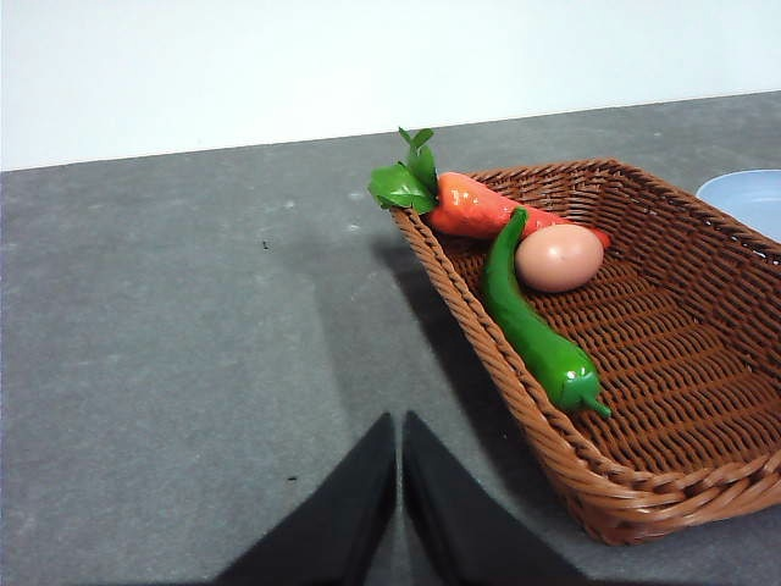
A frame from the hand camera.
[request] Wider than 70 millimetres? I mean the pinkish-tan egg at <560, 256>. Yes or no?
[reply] no
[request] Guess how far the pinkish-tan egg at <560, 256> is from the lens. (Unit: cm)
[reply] about 35.2 centimetres
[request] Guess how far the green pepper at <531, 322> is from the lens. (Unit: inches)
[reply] about 11.5 inches
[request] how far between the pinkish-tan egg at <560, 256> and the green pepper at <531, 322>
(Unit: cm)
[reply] about 7.8 centimetres
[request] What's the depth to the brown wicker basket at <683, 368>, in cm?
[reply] about 31.1 centimetres
